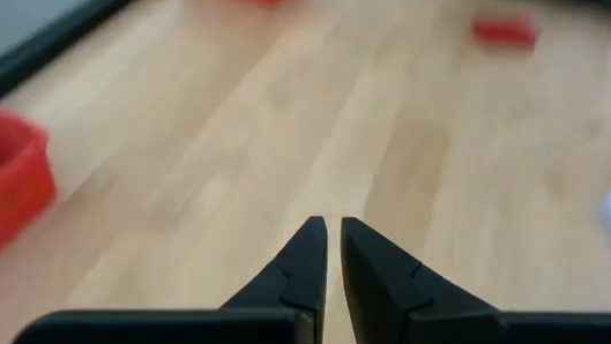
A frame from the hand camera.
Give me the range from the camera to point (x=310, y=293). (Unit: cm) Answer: Around 6.4cm.
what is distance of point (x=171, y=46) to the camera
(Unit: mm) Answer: I'd estimate 353mm.
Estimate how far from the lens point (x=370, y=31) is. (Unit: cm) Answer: Estimated at 39.3cm.
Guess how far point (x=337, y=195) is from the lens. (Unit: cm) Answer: Roughly 27.5cm.
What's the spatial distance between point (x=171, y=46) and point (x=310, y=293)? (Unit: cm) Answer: About 34.6cm, straight-line.
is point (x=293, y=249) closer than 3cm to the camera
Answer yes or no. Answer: no
